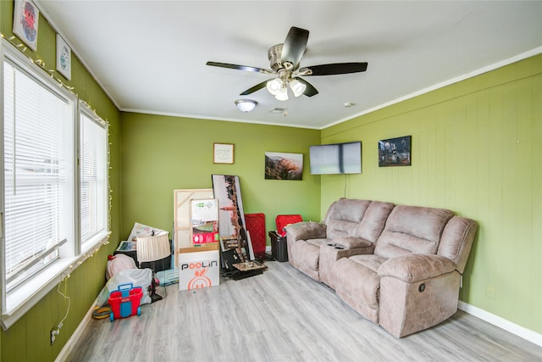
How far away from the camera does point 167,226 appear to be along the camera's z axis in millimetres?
4062

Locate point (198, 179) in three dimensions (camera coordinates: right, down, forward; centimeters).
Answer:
(-129, -3, 428)

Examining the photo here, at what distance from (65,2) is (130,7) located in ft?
1.34

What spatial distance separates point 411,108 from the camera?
3209 mm

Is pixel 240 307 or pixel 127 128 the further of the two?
pixel 127 128

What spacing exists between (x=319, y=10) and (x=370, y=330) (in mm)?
2750

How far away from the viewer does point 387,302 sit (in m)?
2.22

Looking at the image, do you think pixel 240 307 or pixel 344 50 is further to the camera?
pixel 240 307

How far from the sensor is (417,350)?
2025 mm

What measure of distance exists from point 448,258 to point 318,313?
1428 mm

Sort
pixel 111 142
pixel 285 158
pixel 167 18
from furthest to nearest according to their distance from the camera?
pixel 285 158
pixel 111 142
pixel 167 18

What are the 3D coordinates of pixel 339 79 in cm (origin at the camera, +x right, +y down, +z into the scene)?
(77, -114, 269)

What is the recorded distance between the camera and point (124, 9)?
1.61 m

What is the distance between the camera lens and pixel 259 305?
2.77 meters

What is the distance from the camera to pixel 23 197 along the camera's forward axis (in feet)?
4.81

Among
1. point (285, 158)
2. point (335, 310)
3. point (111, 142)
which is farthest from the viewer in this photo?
point (285, 158)

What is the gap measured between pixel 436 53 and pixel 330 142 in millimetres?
2784

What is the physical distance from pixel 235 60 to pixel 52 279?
2268 millimetres

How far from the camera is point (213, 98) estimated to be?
3.36m

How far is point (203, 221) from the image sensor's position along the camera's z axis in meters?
3.81

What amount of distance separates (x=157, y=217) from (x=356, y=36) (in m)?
3.78

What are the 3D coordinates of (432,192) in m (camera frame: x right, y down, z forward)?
(2.00, 0.14, 2.97)

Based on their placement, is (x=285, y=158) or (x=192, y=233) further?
(x=285, y=158)
